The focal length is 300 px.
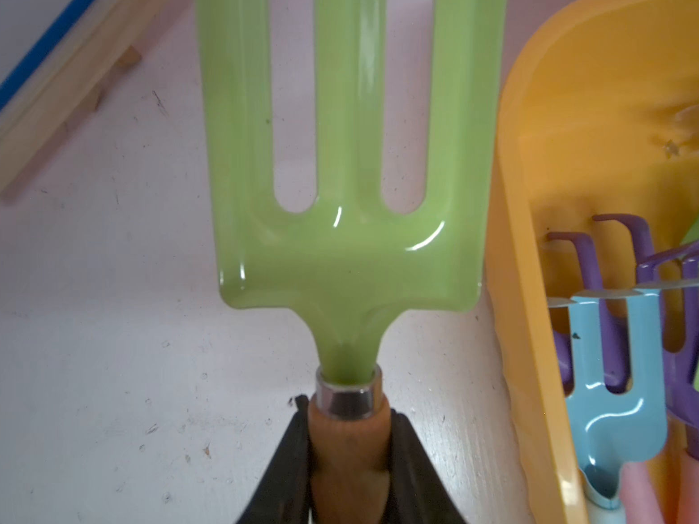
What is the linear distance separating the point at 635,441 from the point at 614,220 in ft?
0.339

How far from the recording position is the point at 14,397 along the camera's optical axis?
0.581 feet

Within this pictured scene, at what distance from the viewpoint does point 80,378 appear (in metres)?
0.177

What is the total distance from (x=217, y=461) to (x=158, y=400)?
0.157 ft

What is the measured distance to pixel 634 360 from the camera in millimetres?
145

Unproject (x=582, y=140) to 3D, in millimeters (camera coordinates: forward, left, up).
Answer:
(175, -135, 66)

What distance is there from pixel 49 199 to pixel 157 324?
9.7cm

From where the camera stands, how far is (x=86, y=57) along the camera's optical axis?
14.1 centimetres

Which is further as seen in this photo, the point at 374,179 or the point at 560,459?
the point at 560,459

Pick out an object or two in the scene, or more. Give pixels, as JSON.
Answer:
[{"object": "green hand rake", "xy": [348, 256]}]

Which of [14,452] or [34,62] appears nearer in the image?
[34,62]

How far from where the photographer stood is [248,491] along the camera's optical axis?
0.175m

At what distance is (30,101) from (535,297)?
233 mm

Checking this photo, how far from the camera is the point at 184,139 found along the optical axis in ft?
0.589

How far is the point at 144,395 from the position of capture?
17.7 centimetres

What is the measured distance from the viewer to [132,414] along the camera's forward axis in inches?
6.95

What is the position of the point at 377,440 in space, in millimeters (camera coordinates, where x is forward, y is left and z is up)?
(75, -7, -42)
